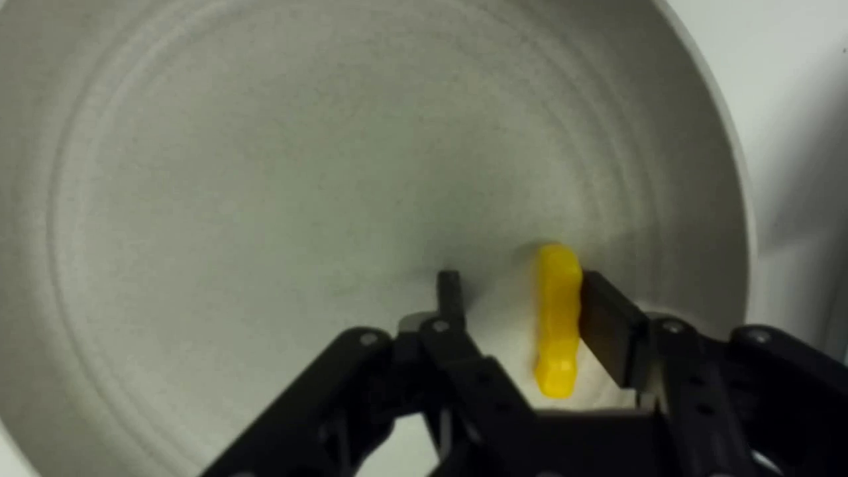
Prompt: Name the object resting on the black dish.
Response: The dish is whitish-grey, not black.

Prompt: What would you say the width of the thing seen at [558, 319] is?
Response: 14 mm

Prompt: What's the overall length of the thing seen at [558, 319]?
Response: 55 mm

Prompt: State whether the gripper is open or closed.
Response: Open.

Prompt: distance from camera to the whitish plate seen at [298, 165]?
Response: 171 mm

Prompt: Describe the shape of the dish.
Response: Round.

